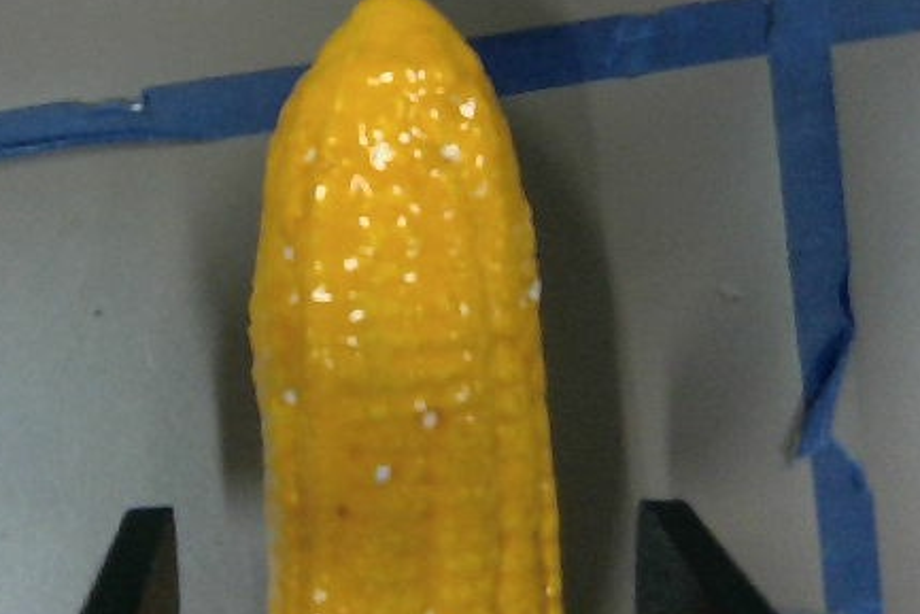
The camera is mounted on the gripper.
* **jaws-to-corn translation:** Left by 0.3 centimetres, up by 4.5 centimetres, back by 2.2 centimetres
